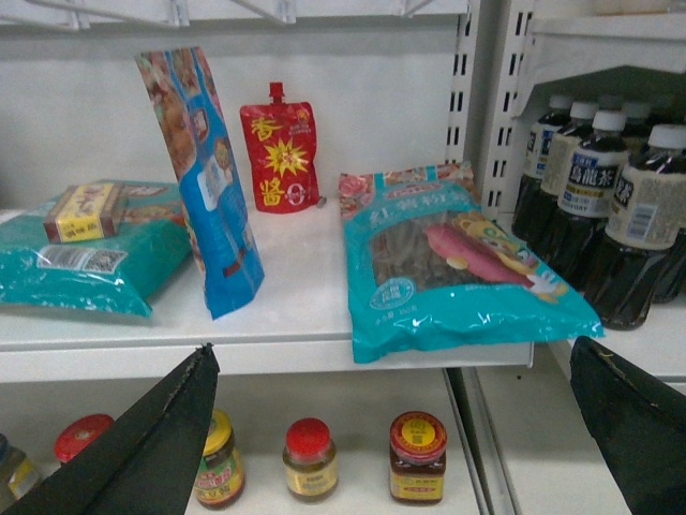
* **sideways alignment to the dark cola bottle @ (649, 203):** Right by 269 mm.
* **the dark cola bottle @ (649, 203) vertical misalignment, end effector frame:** Down by 78 mm.
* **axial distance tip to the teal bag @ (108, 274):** 250 mm.
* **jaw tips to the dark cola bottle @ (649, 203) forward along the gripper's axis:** 294 mm.
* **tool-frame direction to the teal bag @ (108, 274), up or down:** Down.
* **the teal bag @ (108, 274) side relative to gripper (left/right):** Left.
